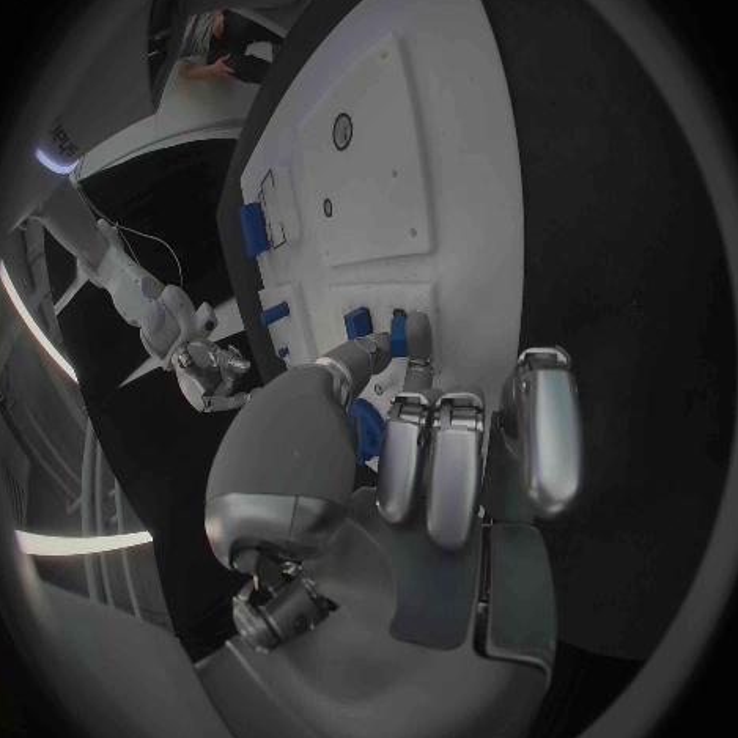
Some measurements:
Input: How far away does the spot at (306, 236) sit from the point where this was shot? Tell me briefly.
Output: In camera coordinates, the spot at (306, 236) has a depth of 0.198 m.
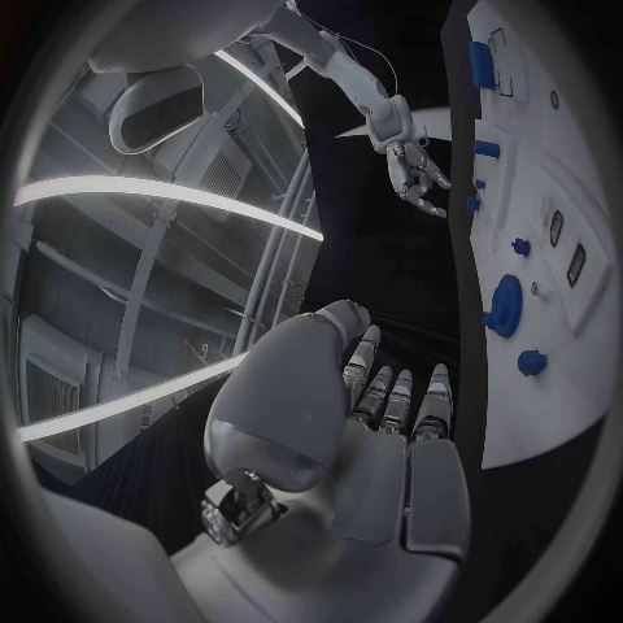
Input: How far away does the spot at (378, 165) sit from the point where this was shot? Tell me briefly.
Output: In camera coordinates, the spot at (378, 165) has a depth of 1.162 m.
